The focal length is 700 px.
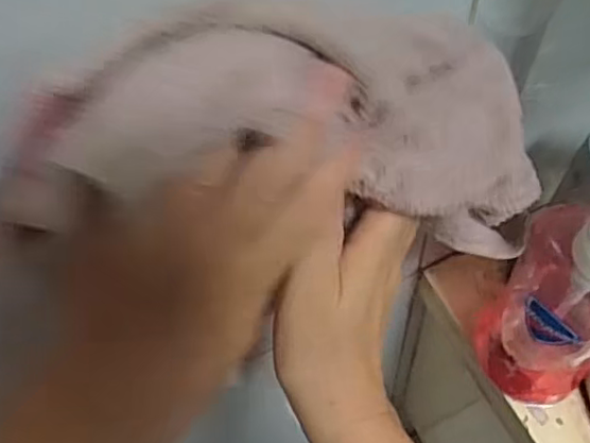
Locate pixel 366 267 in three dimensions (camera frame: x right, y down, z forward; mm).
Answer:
(32, 20, 306)

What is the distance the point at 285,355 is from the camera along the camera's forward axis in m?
0.302

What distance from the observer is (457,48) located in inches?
11.30

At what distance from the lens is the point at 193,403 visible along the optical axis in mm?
282

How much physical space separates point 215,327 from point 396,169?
0.324 ft

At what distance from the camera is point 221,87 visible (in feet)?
0.732

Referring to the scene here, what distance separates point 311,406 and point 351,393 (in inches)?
0.74

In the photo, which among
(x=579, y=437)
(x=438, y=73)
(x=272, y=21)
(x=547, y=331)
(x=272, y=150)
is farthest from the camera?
(x=579, y=437)

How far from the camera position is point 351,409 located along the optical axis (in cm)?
29.7

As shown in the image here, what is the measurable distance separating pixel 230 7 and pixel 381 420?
0.593 feet

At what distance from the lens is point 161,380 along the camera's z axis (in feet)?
0.908

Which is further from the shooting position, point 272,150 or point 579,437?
point 579,437

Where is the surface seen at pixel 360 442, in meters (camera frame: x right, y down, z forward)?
(0.028, 0.096, 0.294)

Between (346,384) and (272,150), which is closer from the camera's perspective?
(272,150)

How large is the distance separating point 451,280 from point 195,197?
0.319 metres

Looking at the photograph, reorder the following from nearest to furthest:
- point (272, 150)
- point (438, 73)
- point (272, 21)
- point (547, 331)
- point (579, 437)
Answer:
point (272, 21) < point (272, 150) < point (438, 73) < point (547, 331) < point (579, 437)

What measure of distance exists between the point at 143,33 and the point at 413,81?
0.361 feet

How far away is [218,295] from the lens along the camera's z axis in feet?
0.907

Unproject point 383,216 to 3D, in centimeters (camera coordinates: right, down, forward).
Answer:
(4.0, -0.2, 31.3)

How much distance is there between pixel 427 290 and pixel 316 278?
0.886 ft

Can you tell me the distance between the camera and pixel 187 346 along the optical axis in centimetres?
27.8

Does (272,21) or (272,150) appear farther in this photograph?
(272,150)

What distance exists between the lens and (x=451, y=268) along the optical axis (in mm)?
537
